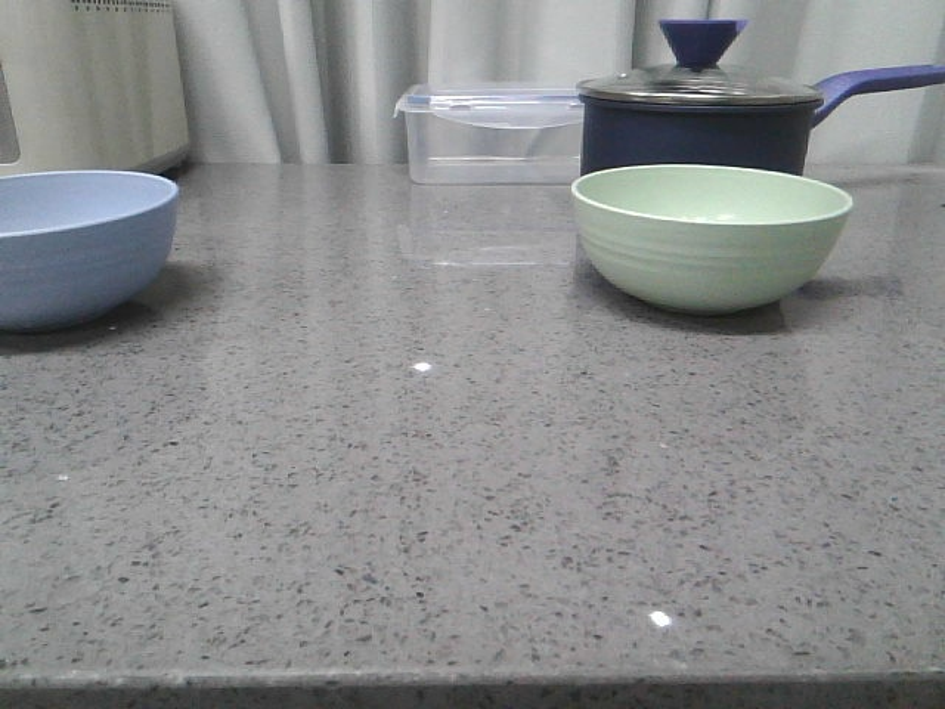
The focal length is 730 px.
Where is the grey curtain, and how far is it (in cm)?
(228, 80), 71.6 cm
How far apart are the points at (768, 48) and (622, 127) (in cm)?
35.4
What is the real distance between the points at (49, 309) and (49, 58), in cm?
26.3
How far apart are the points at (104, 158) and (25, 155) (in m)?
0.052
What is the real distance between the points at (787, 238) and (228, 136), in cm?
59.6
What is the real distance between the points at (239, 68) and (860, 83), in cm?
55.7
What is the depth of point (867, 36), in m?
0.739
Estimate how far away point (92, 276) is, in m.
0.319
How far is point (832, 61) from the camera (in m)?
0.762
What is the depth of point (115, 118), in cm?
54.5
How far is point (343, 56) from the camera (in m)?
0.783
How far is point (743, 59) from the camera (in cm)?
72.5
